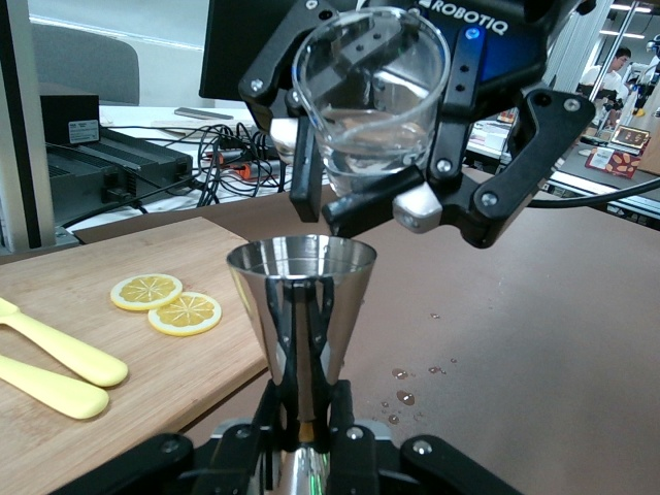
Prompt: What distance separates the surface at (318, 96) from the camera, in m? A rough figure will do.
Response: The depth is 0.17 m.

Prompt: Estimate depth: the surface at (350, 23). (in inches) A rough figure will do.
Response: I'd say 6 in.

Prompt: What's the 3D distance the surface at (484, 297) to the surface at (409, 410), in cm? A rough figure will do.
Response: approx 26 cm

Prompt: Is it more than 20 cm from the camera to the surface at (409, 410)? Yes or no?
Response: Yes

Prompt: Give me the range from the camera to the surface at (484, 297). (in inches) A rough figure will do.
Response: Somewhere near 21 in.

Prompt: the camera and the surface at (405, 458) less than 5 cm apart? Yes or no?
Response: No

